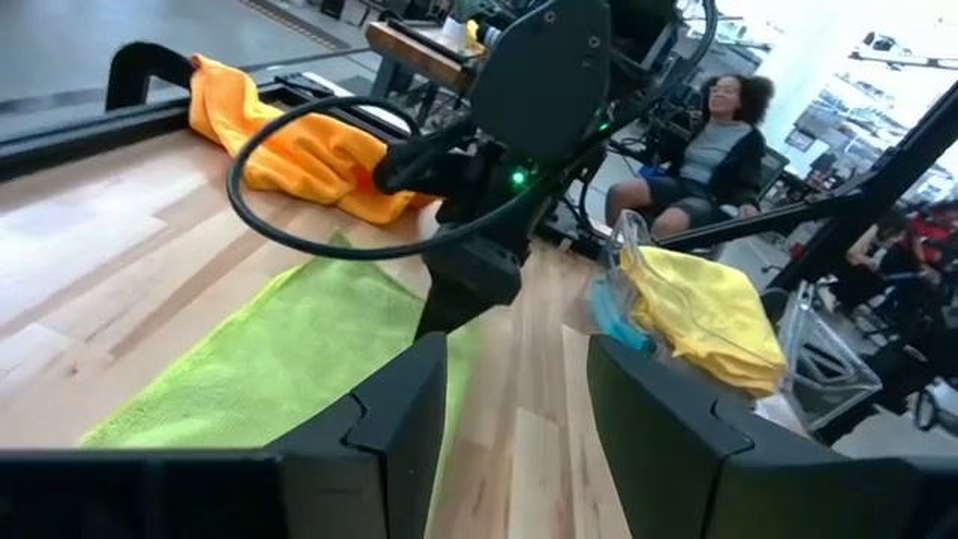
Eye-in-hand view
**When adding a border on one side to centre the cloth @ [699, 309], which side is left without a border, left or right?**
left

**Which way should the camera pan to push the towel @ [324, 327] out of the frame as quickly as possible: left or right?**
right

